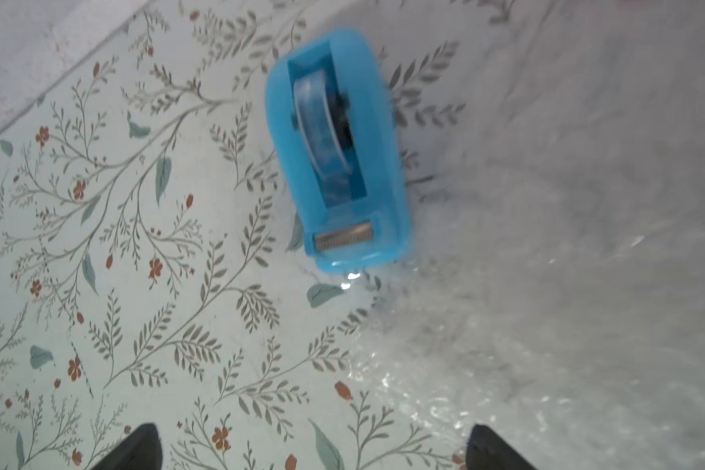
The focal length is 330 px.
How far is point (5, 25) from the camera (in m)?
0.28
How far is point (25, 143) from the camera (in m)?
0.31
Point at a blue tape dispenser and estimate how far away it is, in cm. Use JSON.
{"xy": [329, 113], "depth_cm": 13.6}
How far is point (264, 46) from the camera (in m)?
0.21
